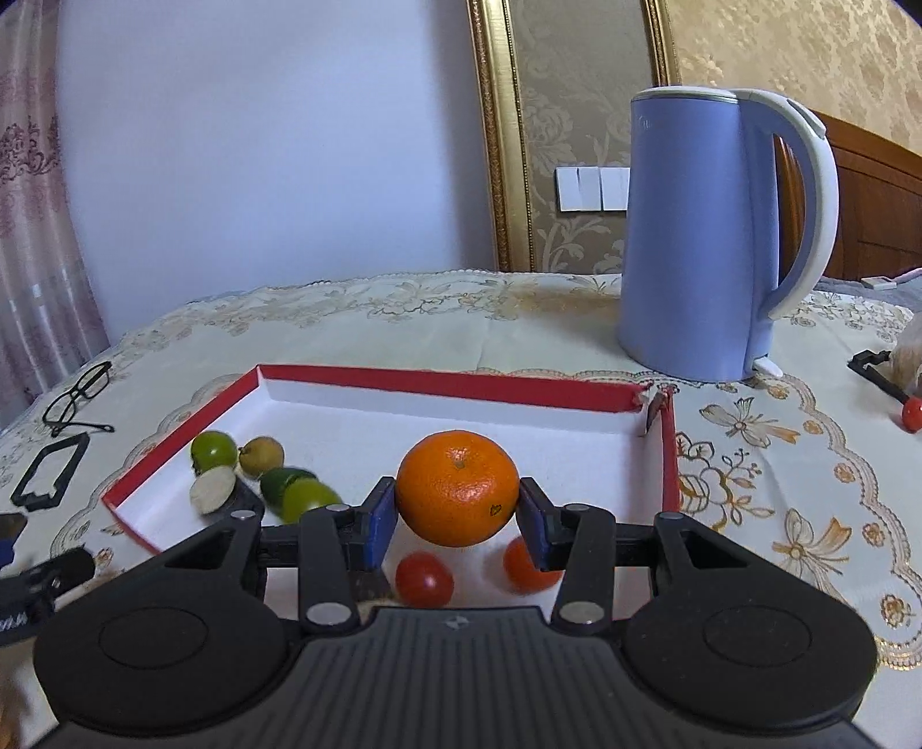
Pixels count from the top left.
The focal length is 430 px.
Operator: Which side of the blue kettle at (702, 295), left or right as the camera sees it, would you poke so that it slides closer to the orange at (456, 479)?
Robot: Right.
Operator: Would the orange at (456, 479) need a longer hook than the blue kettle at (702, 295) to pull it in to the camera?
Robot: No.
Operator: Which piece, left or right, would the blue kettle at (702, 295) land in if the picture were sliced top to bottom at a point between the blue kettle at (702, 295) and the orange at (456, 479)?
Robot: Right.
